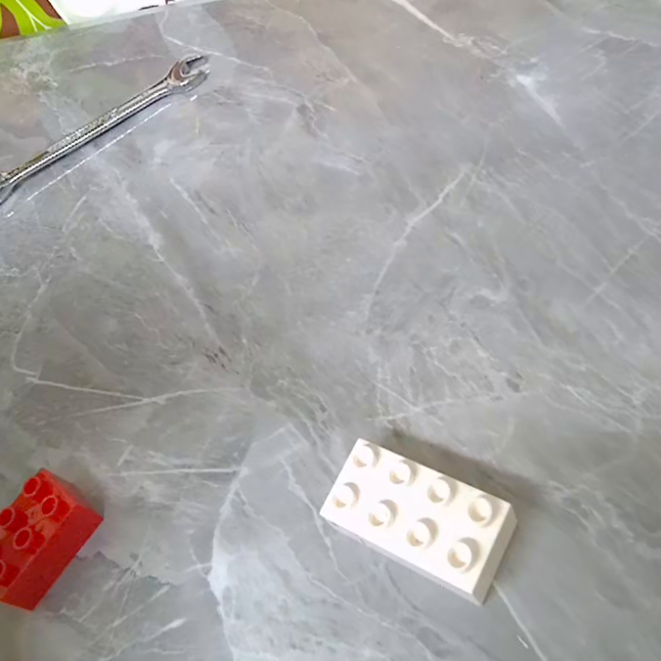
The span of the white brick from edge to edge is 3 cm.
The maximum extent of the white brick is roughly 7 cm.
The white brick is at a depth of 23 cm.
